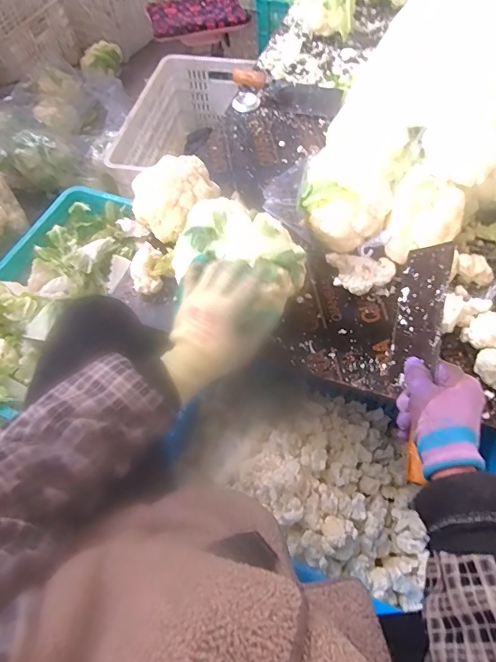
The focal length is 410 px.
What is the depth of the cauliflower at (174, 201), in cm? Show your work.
Edge pixels: (201, 160), (141, 224)
Physical size ~ 15.2 cm
Size in pixels = sqrt((201 - 141)**2 + (224 - 160)**2) = 88 px
Depth = focal length * physical size / size in pixels = 410 * 15.2 / 88 = 70.8 cm
